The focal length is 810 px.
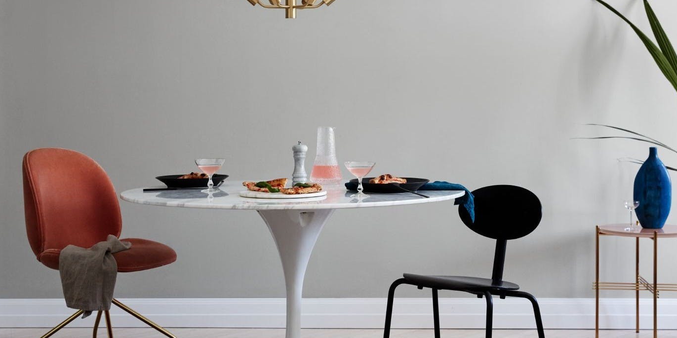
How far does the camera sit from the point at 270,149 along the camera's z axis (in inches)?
161

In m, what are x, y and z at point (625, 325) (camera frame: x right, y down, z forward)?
(1.45, 0.79, 4.06)

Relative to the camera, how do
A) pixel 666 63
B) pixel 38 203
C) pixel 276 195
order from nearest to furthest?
pixel 276 195 → pixel 38 203 → pixel 666 63

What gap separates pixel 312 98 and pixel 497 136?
0.96 m

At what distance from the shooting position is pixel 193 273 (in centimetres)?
413

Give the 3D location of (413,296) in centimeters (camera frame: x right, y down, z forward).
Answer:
(38, 65, 412)

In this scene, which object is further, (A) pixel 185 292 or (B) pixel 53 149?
(A) pixel 185 292

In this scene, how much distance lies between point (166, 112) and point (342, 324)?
4.57ft

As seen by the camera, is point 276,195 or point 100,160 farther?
point 100,160

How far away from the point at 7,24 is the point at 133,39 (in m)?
0.63

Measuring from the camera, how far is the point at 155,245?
3353 millimetres

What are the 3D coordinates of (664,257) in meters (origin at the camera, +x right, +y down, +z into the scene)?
(1.66, 0.45, 4.09)

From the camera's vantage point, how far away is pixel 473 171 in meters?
4.09

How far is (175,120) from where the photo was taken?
409 cm

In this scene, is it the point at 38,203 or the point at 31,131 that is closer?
the point at 38,203

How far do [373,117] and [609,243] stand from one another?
53.6 inches

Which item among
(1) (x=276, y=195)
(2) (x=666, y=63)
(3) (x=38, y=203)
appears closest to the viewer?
(1) (x=276, y=195)

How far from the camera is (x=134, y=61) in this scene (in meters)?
4.09

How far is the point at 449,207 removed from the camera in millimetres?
4072

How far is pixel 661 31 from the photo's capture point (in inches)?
147

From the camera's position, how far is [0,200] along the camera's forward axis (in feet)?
13.5

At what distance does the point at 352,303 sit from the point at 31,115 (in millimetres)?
1872

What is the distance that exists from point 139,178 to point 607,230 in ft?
7.55
